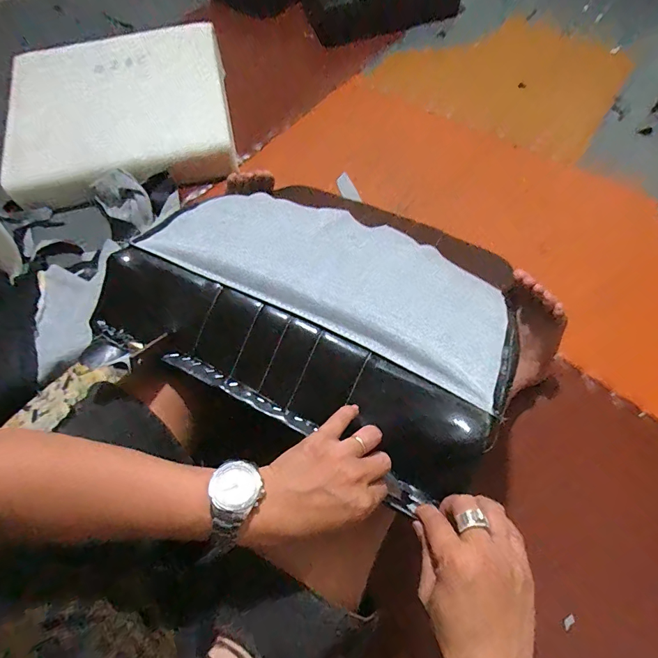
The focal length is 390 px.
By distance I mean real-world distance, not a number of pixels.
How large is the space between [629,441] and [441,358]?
1.608 feet

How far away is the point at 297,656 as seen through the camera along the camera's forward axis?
1.116ft

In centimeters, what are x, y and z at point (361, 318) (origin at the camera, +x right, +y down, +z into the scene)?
(3.8, -1.3, 45.4)

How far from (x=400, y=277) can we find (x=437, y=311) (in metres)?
0.07

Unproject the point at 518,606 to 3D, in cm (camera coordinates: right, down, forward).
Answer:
(14.9, 21.8, 30.8)

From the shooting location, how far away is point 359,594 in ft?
1.38

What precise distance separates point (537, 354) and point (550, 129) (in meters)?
0.66

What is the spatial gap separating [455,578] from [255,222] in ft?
1.62

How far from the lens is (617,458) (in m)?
0.67

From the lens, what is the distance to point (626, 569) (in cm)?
58.8

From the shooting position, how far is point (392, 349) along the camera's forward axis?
0.44 meters

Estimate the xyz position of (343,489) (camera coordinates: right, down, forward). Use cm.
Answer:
(1.2, 13.6, 33.2)

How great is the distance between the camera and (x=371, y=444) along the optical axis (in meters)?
0.37

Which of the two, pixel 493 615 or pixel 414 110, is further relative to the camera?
pixel 414 110

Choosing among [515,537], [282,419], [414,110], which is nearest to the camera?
[515,537]

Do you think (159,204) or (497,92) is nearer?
(159,204)

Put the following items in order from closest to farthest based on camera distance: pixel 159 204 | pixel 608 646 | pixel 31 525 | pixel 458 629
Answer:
pixel 31 525 < pixel 458 629 < pixel 608 646 < pixel 159 204

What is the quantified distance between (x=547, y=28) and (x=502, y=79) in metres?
0.34

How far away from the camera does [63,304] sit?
719 mm

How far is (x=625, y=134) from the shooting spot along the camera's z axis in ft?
3.18

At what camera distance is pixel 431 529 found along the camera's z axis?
35.0 cm

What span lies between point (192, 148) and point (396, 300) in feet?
2.64
